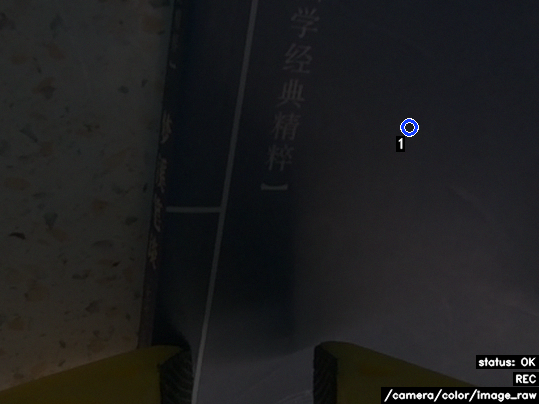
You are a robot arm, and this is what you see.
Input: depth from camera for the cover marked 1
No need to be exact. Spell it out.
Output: three inches
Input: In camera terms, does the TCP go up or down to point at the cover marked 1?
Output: up
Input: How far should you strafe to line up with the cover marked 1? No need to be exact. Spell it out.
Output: one inch right
